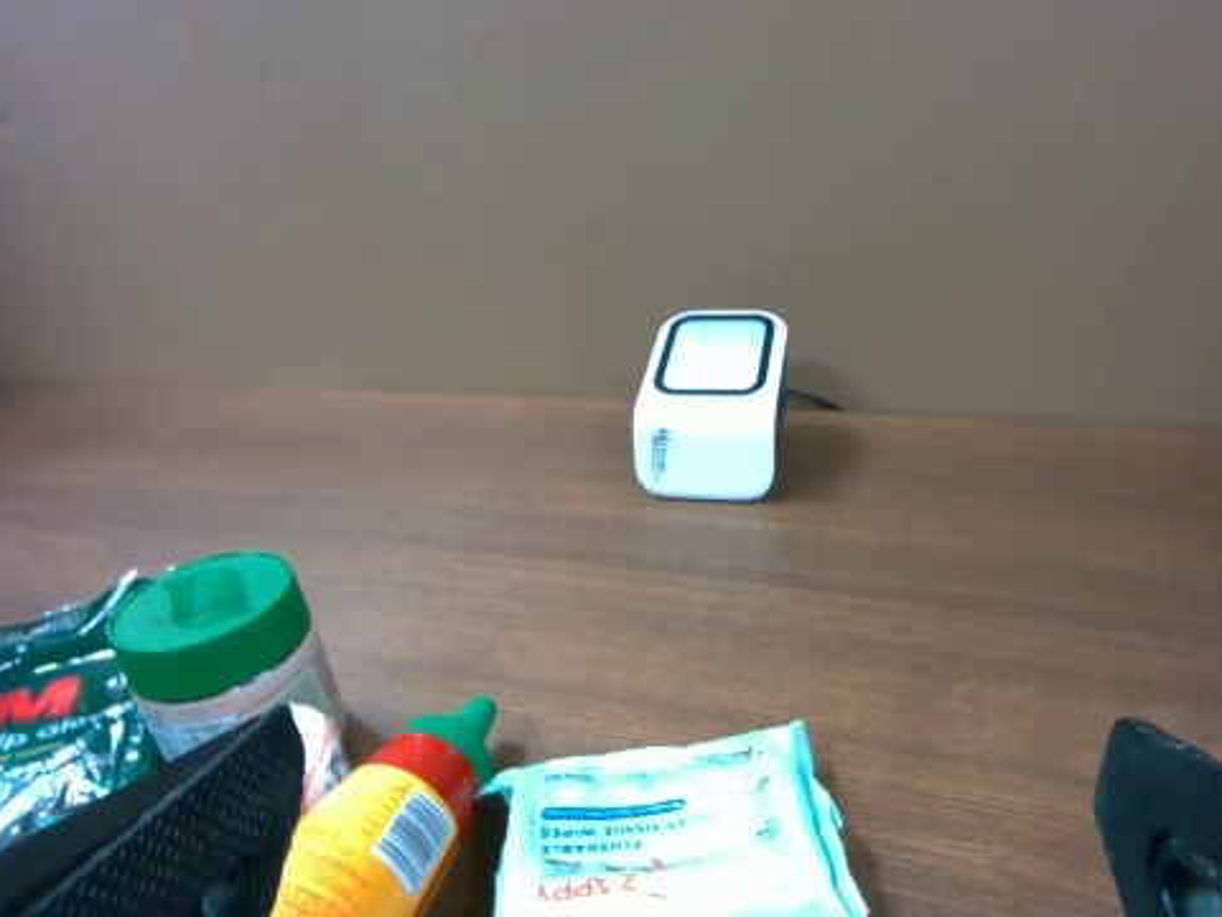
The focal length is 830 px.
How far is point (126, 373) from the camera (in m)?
0.839
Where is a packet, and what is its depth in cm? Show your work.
Position in the image: (688, 829)
Endpoints: (505, 846), (839, 817)
Apparent size = √((839 − 505)² + (846 − 817)²) = 335 px
True size ≈ 11.0 cm
Depth = focal length × true size / apparent size = 830 × 11.0 / 335 = 27.3 cm
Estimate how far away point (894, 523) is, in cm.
48.8
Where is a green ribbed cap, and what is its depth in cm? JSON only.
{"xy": [207, 627], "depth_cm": 29.7}
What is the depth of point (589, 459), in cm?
59.3
